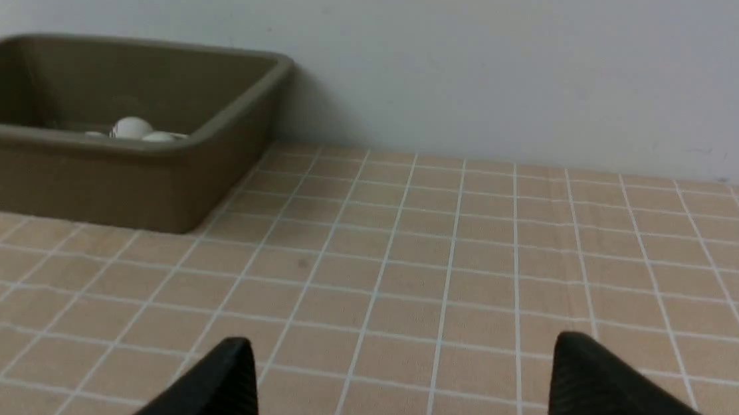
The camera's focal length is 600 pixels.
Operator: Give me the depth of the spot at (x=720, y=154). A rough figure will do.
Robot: 54cm
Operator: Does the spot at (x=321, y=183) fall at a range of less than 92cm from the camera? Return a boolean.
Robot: true
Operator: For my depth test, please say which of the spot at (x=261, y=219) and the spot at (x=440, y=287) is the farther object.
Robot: the spot at (x=261, y=219)
